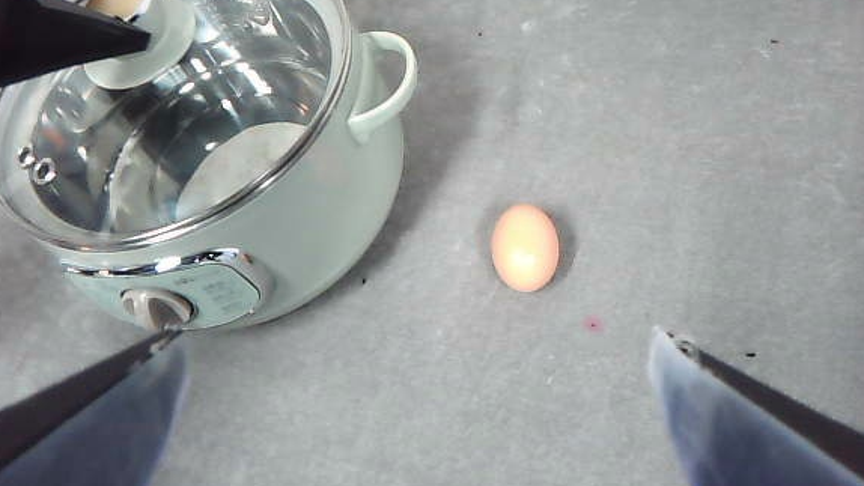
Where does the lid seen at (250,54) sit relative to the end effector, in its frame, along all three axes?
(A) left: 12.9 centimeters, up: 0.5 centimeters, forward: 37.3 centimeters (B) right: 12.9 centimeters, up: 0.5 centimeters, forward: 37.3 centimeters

A

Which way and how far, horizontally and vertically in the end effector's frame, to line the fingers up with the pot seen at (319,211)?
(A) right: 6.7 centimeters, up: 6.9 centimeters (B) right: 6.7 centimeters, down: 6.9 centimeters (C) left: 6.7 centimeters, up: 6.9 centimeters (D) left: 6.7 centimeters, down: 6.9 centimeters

D

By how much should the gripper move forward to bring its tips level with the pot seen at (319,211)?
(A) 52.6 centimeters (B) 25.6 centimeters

B

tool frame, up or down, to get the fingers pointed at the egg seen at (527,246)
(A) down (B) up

A

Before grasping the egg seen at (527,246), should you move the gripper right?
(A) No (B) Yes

B

